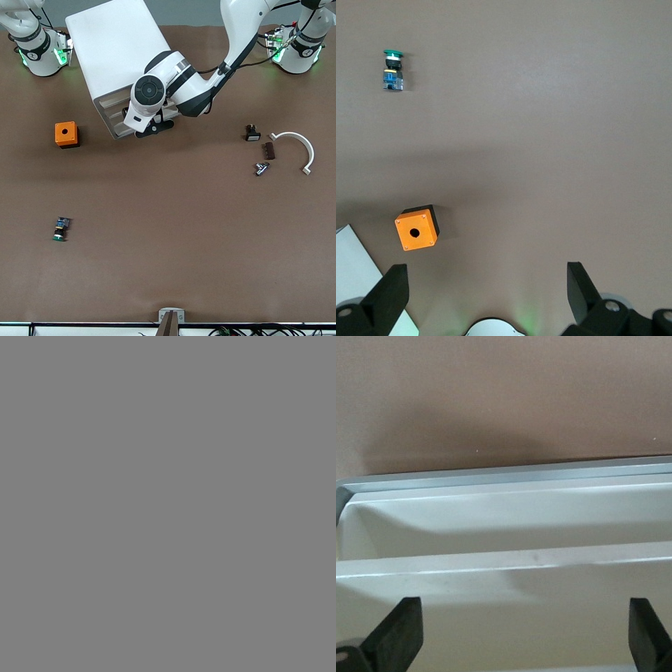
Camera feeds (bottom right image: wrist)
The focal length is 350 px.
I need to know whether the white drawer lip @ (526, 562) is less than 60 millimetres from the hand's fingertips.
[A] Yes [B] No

A

